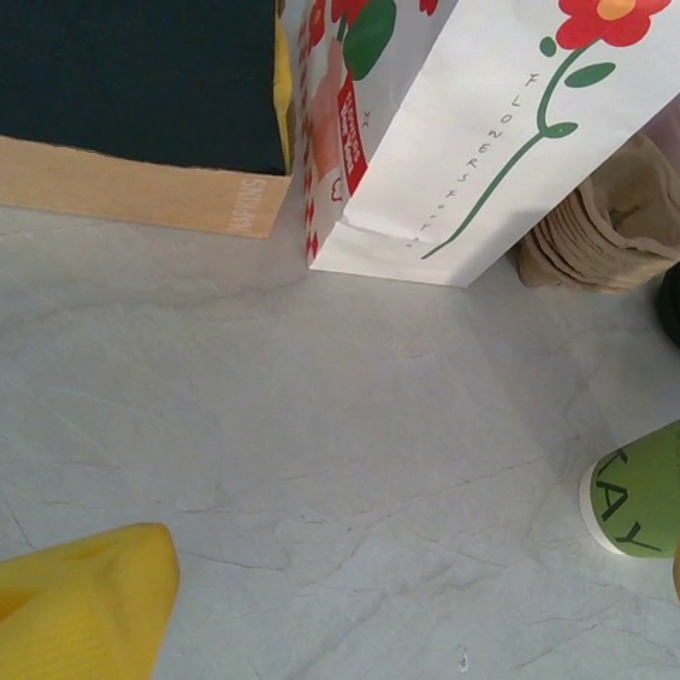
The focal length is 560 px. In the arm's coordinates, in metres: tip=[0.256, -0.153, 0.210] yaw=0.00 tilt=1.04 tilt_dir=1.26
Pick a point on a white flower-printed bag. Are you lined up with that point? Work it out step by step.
White flower-printed bag: at (520, 135)
Spot straight below the gripper: (216, 613)
Error right in the image ≈ 0.073 m
Error up in the image ≈ 0.186 m
Image right, in the arm's axes = (cos(yaw), sin(yaw)) = (cos(0.00), sin(0.00)) = (1.000, 0.000)
Image up, in the arm's axes = (-sin(yaw), cos(yaw)) = (0.000, 1.000)
Move = error right × image right + error up × image up = 0.073 × (1.000, 0.000) + 0.186 × (0.000, 1.000) = (0.073, 0.186) m
New position = tip + move = (0.256, -0.153) + (0.073, 0.186) = (0.329, 0.033) m
Length of the move = √(0.073² + 0.186²) = 0.200 m
Lined up (within 0.02 m)? 0.200 ≥ 0.02, so no
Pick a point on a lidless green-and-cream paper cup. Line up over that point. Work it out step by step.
Lidless green-and-cream paper cup: at (679, 479)
Spot straight below the gripper: (216, 613)
Error right in the image ≈ 0.199 m
Error up in the image ≈ 0.061 m
Image right, in the arm's axes = (cos(yaw), sin(yaw)) = (cos(0.00), sin(0.00)) = (1.000, 0.000)
Image up, in the arm's axes = (-sin(yaw), cos(yaw)) = (0.000, 1.000)
Move = error right × image right + error up × image up = 0.199 × (1.000, 0.000) + 0.061 × (0.000, 1.000) = (0.199, 0.061) m
New position = tip + move = (0.256, -0.153) + (0.199, 0.061) = (0.455, -0.092) m
Length of the move = √(0.199² + 0.061²) = 0.208 m
Lined up before moving (within 0.02 m)? 0.208 ≥ 0.02, so no
